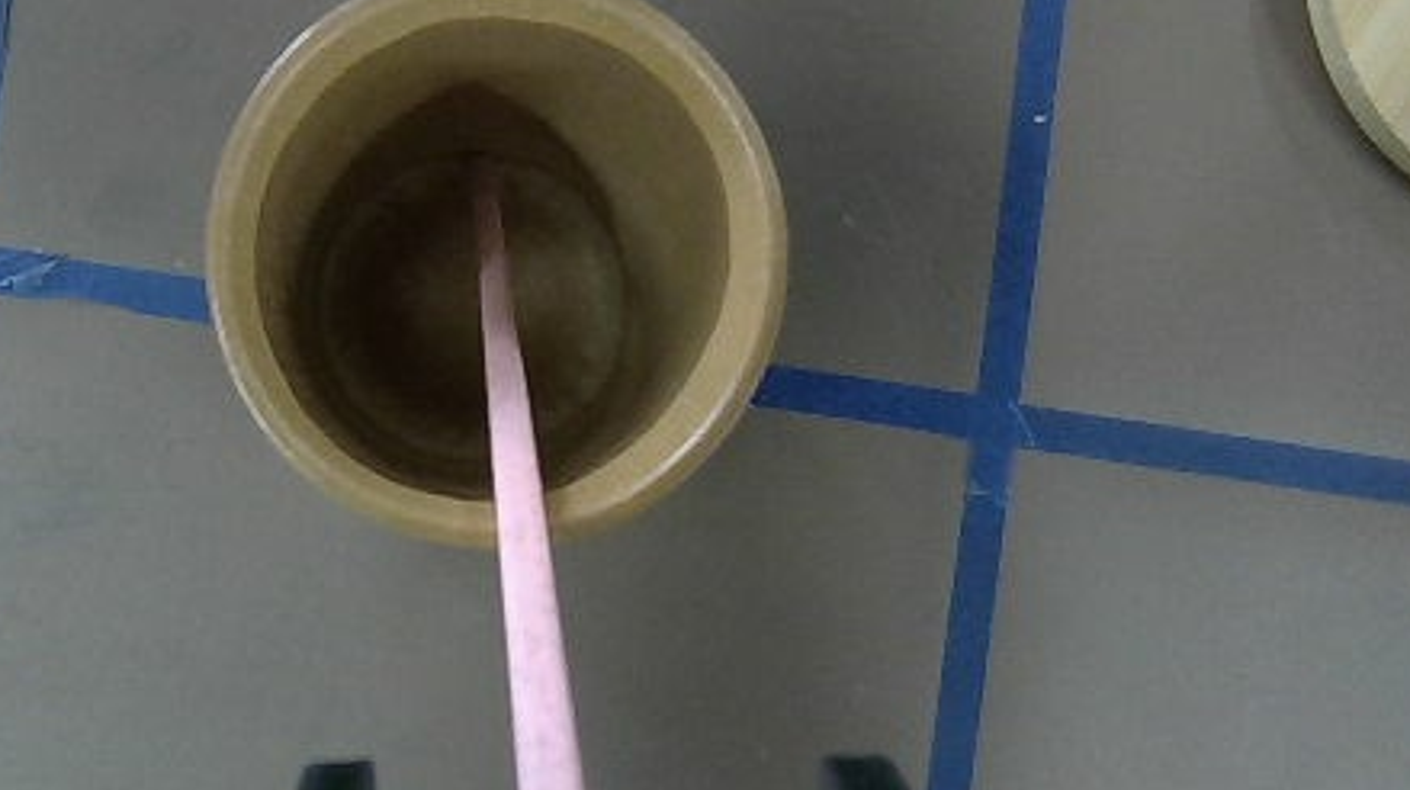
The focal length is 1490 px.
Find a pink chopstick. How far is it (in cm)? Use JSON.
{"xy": [528, 598], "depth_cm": 18.4}
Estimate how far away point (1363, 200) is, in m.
0.34
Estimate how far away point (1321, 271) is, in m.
0.34
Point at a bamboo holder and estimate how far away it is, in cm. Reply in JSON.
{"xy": [756, 290], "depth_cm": 21.0}
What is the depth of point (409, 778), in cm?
32.7
